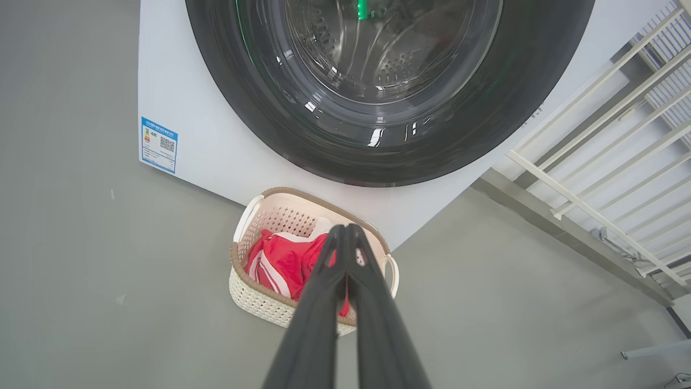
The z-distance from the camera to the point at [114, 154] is 50.6 centimetres.
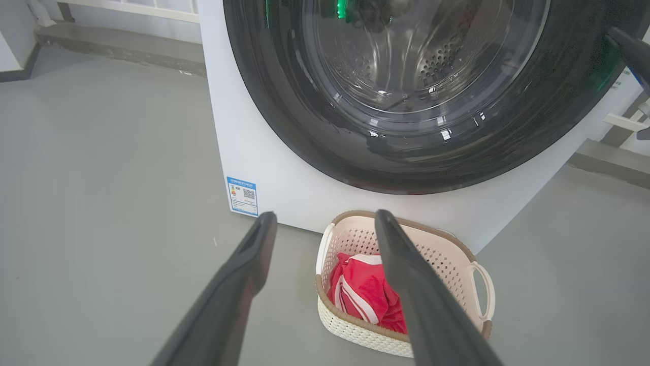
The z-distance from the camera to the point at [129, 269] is 47.6 centimetres.
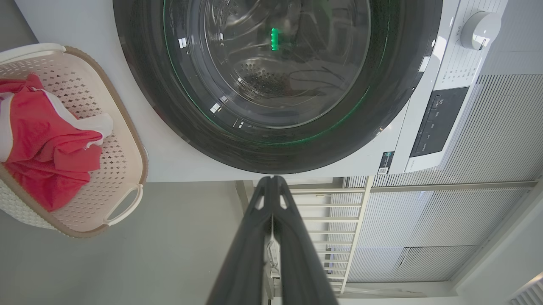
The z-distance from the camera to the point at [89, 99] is 40.7 centimetres.
